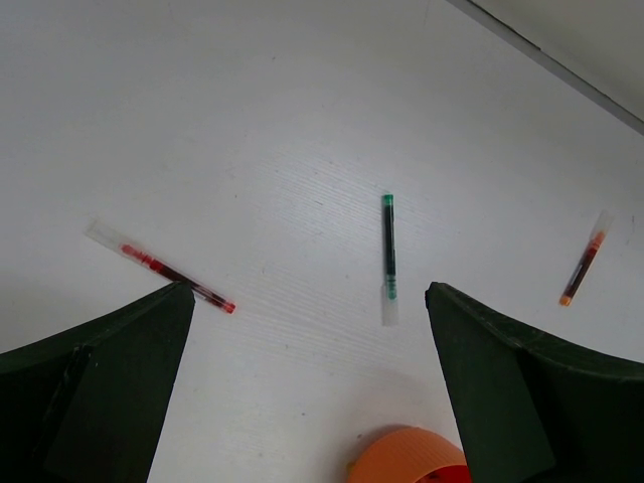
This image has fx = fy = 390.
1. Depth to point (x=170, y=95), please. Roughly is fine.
0.36 m
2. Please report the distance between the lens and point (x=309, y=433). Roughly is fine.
0.41 m
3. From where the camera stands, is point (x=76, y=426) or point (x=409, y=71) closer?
point (x=76, y=426)
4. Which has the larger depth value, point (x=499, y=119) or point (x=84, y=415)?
point (x=499, y=119)
